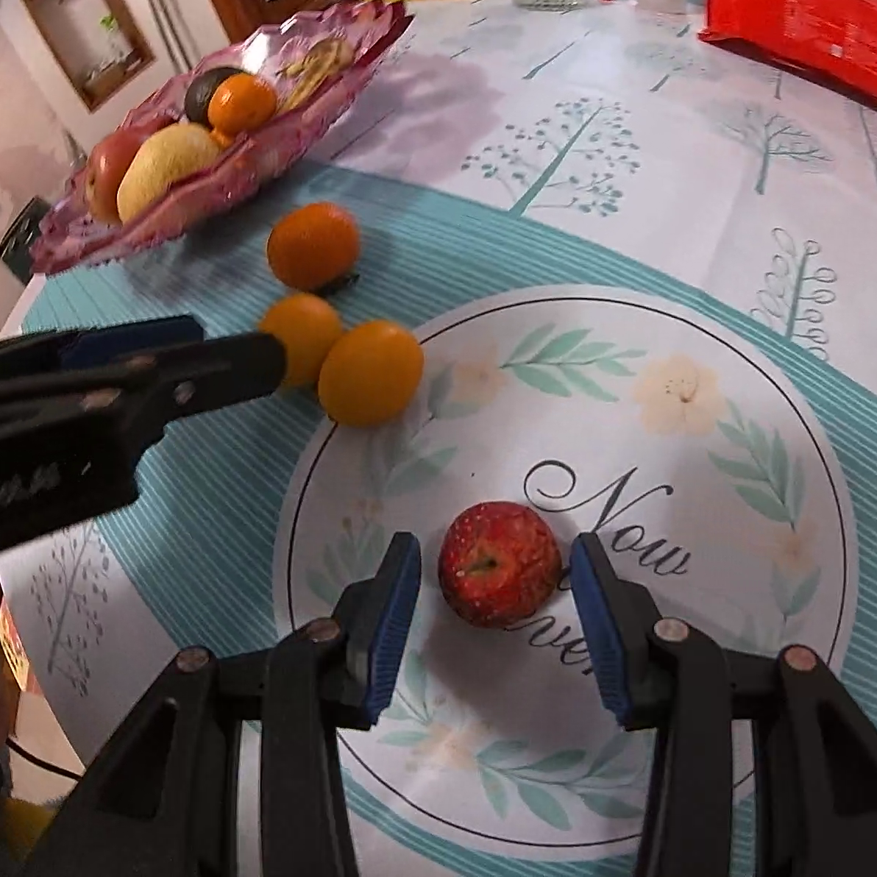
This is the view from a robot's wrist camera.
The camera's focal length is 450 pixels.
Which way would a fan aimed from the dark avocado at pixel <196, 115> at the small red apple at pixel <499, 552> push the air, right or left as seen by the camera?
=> Right
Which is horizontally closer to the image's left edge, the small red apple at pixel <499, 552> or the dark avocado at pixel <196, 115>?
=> The dark avocado
